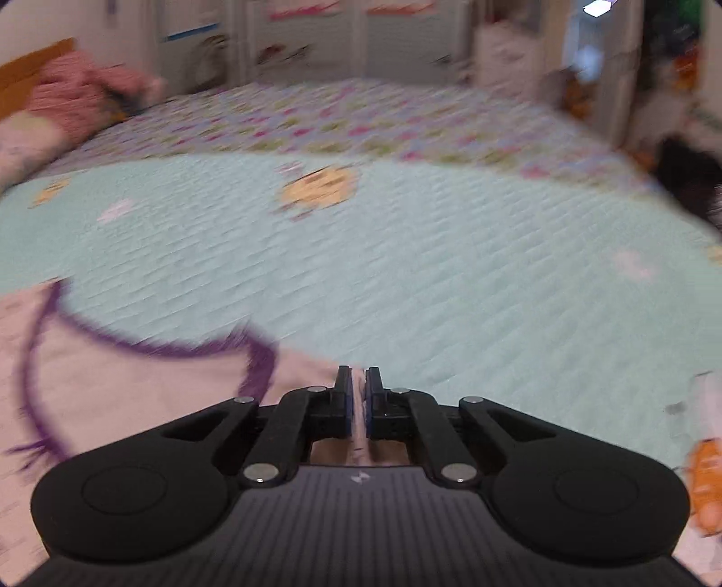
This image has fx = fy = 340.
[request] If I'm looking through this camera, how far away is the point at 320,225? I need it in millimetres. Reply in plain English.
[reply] Estimated at 273 millimetres.
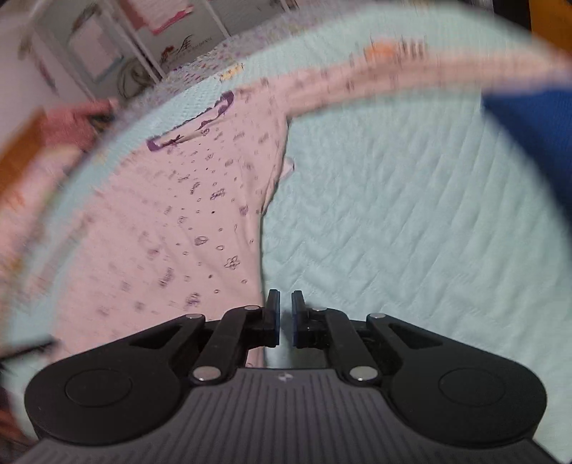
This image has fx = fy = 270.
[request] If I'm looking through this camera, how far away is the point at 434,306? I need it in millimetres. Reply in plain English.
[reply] Estimated at 130 millimetres.
